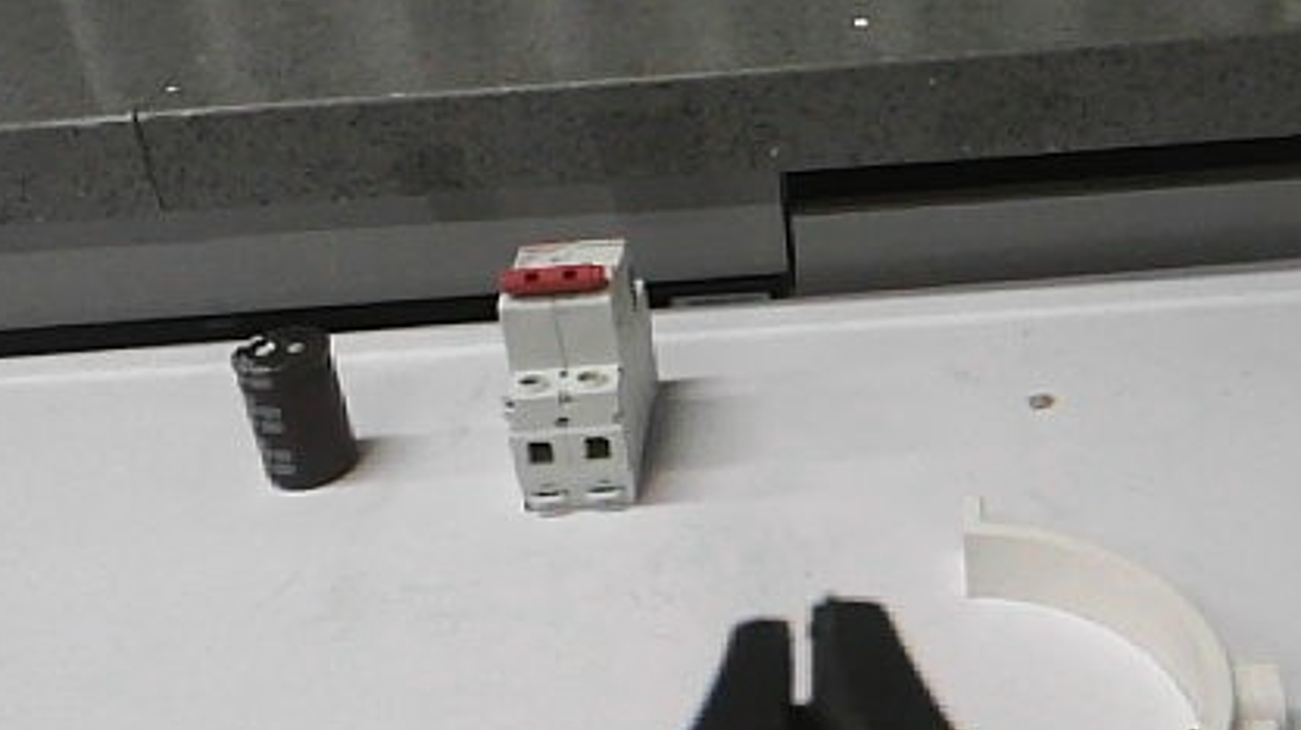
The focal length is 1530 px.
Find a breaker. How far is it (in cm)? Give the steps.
Location: (572, 297)
Edge pixels: (571, 241), (588, 506)
Size in the image = sqrt((588 - 571)^2 + (506 - 241)^2) = 266 px
Real size ≈ 8.3 cm
Distance from the camera = focal length * real size / size in the image = 1530 * 8.3 / 266 = 47.7 cm
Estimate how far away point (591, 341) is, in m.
0.469
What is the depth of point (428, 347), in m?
0.591
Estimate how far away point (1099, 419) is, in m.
0.499
